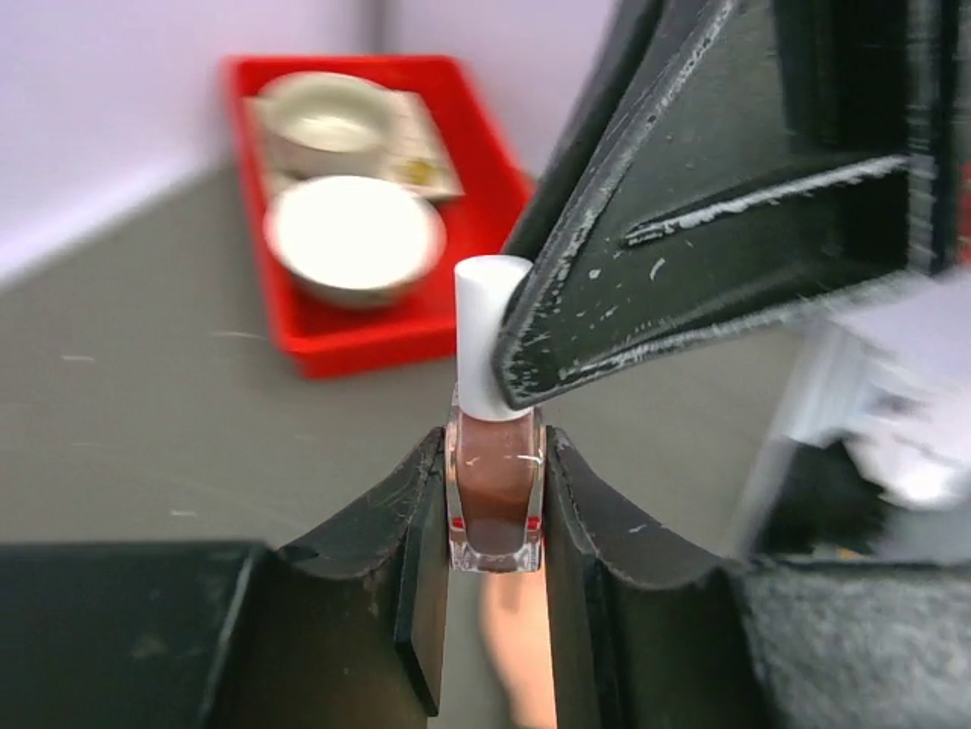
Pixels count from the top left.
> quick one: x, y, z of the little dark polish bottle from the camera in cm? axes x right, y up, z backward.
(0.0, -1.5, -11.6)
